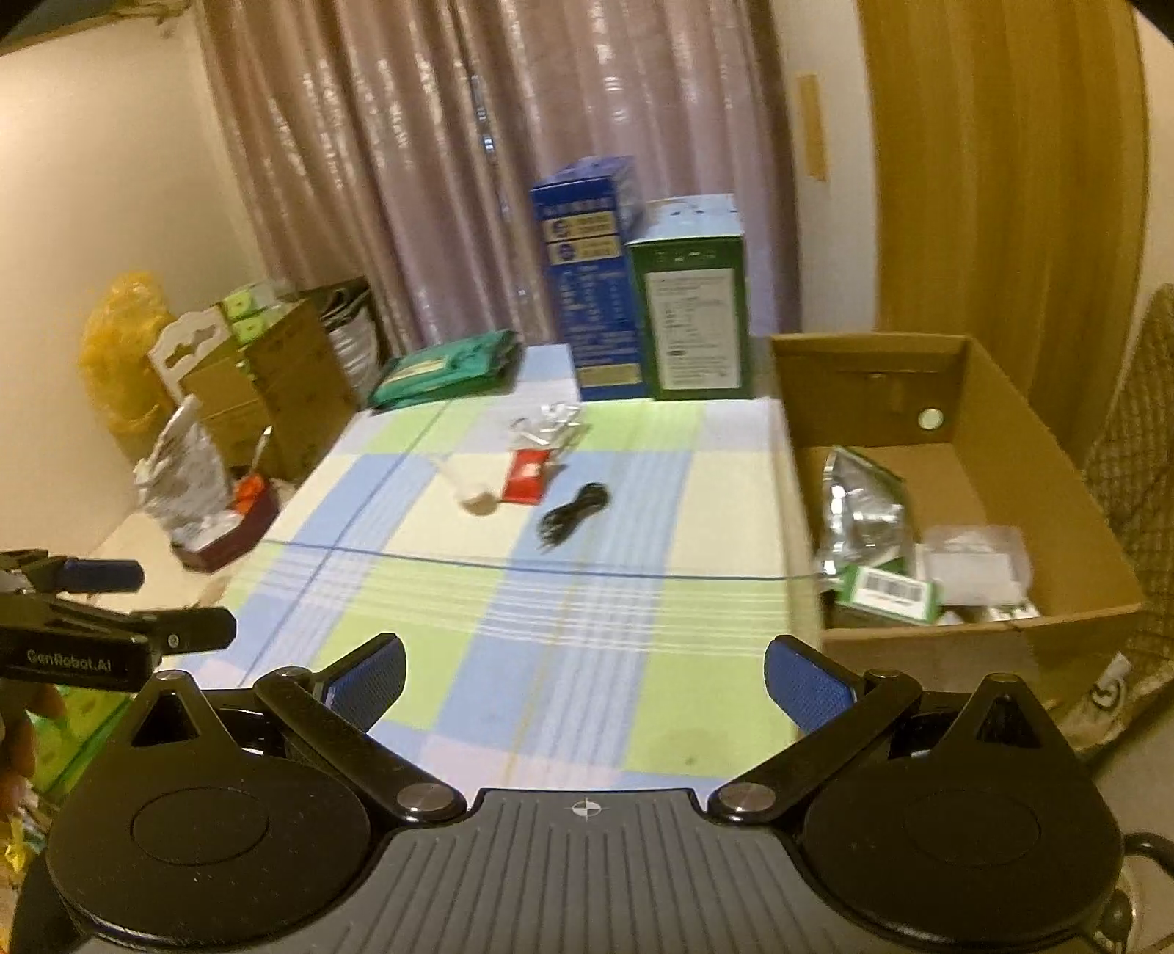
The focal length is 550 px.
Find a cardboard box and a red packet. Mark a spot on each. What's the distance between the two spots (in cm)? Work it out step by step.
Cardboard box: at (866, 392), depth: about 48.1 cm
Red packet: at (527, 468), depth: about 57.2 cm
Difference in the image plane: about 34.4 cm
Depth difference = 57.2 - 48.1 = 9.1 cm
Total distance = sqrt(difference in the image plane^2 + depth difference^2) = sqrt(34.4^2 + 9.1^2) = 35.6 cm
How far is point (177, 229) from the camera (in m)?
1.379
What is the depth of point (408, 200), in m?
1.467
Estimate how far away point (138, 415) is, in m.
1.231
